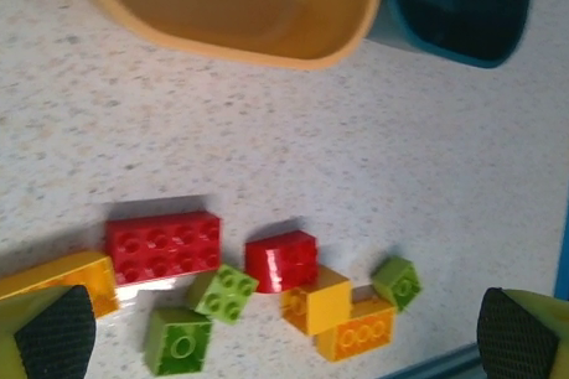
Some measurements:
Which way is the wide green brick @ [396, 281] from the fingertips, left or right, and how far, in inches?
Roughly 3.5 in right.
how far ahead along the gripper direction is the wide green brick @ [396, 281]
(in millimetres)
Around 226 mm to go.
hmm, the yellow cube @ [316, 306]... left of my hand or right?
Right, as far as I can tell.
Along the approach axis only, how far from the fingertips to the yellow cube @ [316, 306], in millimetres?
169 mm in the pointing direction.
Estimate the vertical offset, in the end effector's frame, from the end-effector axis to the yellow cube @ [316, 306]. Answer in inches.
Go 6.9 in down.
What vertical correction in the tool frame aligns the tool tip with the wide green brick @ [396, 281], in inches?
The gripper should go 8.2 in down.
